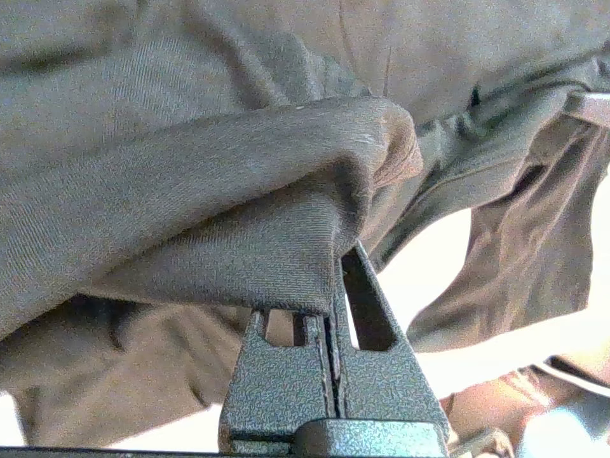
Q1. how much further back is the spot at (x=549, y=311) compared to the garment near (x=122, y=191)
Use a full sentence.
A1. From the viewpoint, the spot at (x=549, y=311) is farther than the garment near (x=122, y=191) by approximately 10.4 in.

Q2. Is the camera more than 20 in away from the spot at (x=459, y=181)?
A2. No

Q3. So how far is the spot at (x=459, y=181) from the garment near (x=122, y=191)? Use a full sentence.
A3. The actual distance between the spot at (x=459, y=181) and the garment near (x=122, y=191) is close to 7.5 in.

Q4. Which is closest to the camera between the spot at (x=10, y=310) and the spot at (x=42, y=143)? Use a full sentence.
A4. Weighing the spot at (x=10, y=310) against the spot at (x=42, y=143) for camera distance, the nearer is the spot at (x=10, y=310).

Q5. Guess how far the spot at (x=482, y=180) is from the lens. Use a full sentence.
A5. Relative to the camera, the spot at (x=482, y=180) sits at a depth of 9.7 in.

